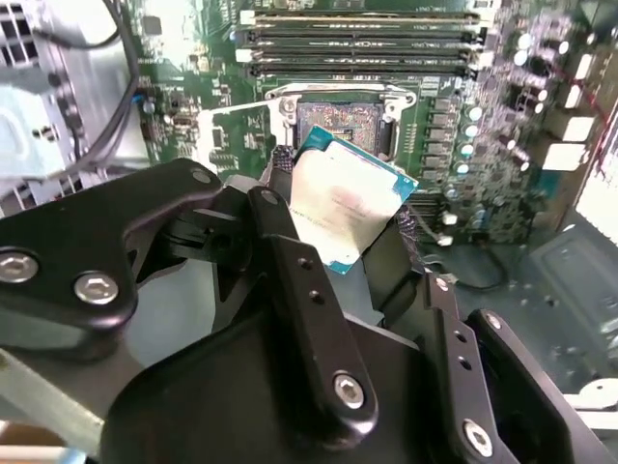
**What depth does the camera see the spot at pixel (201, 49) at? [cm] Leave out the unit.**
24.9

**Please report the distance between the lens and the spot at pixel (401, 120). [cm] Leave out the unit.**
26.9

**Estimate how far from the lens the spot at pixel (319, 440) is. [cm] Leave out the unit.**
5.8

